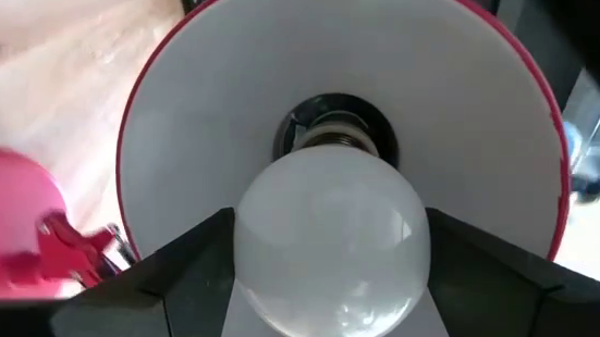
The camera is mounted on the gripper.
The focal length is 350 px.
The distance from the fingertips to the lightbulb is 24 millimetres.
